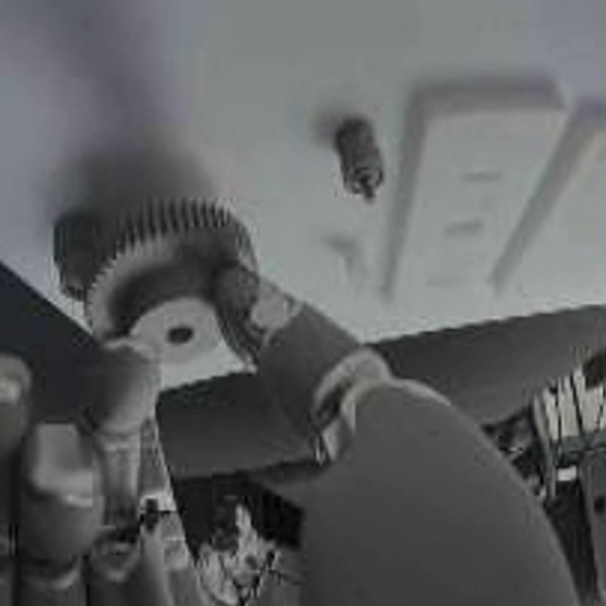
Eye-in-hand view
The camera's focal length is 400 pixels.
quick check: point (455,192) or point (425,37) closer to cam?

point (425,37)

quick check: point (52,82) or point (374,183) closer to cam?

point (52,82)

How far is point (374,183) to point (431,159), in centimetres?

2.7 centimeters

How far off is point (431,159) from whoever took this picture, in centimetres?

13.8 centimeters

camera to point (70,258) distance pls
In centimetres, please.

12.6 centimeters

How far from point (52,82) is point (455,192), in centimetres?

13.8 centimeters

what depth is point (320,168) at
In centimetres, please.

14.3 centimeters

